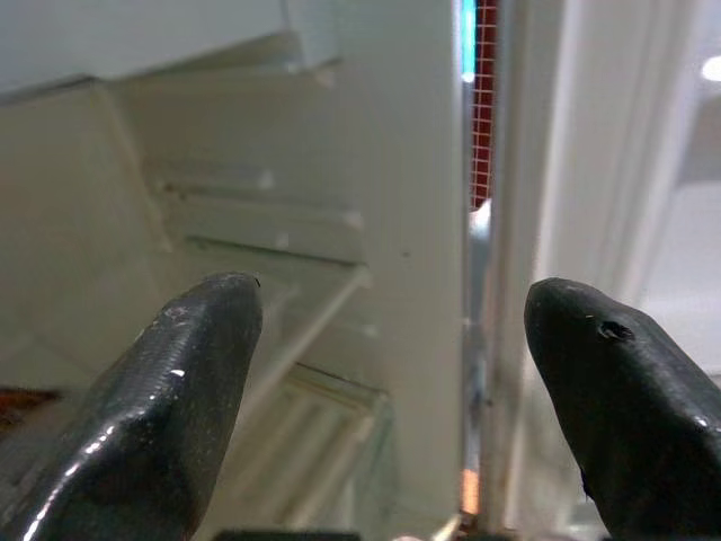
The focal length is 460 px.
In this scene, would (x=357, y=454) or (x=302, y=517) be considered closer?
(x=302, y=517)

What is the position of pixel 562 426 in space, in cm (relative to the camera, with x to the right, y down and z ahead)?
(3.8, 3.0, 8.7)

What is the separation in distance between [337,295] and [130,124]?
0.269 meters

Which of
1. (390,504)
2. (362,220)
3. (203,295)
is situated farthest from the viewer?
(390,504)

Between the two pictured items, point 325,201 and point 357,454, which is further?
point 357,454

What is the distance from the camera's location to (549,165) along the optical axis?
0.885 ft

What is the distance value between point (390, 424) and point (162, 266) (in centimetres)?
32.5

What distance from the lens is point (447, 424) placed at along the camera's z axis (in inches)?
20.31

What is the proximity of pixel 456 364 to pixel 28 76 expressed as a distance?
15.45 inches

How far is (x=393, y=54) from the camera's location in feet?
0.960

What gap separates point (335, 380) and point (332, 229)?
0.191 meters

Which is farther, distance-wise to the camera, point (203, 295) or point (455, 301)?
point (455, 301)

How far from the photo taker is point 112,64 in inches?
7.78

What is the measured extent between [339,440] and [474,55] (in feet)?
1.183

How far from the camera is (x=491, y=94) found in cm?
28.2

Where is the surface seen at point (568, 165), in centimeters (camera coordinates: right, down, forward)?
(11.7, -6.0, 25.9)

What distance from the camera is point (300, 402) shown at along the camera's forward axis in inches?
19.28

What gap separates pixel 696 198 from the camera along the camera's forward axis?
0.300 meters

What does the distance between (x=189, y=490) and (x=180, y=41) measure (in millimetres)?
222

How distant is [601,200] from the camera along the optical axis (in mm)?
270

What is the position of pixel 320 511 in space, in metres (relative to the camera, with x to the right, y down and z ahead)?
(-0.040, 0.229, 0.433)

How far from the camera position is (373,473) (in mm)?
545

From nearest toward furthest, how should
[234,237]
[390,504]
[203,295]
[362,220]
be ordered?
1. [203,295]
2. [362,220]
3. [234,237]
4. [390,504]
